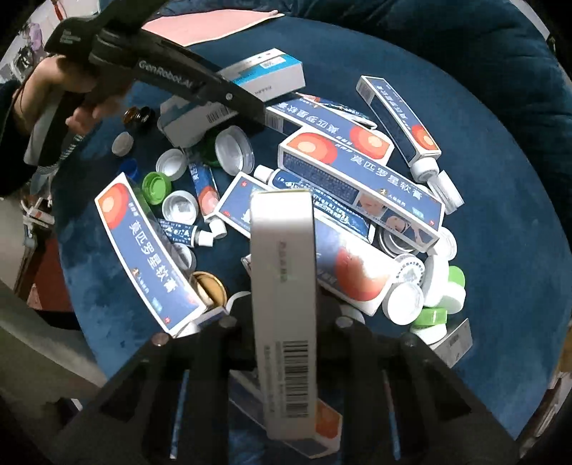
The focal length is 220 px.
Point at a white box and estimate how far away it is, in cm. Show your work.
Pixel: (282, 249)
Endpoints: (252, 316), (316, 313)
Span in pixels = √((316 - 252)² + (316 - 313)²) = 64 px
Actual span ≈ 1.9 cm
Depth = focal length × actual span / span in pixels = 220 × 1.9 / 64 = 6.5 cm
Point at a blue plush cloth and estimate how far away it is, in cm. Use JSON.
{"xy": [114, 318], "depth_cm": 14.0}
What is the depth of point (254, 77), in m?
0.15
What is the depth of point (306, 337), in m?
0.06
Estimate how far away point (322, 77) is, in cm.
23.4
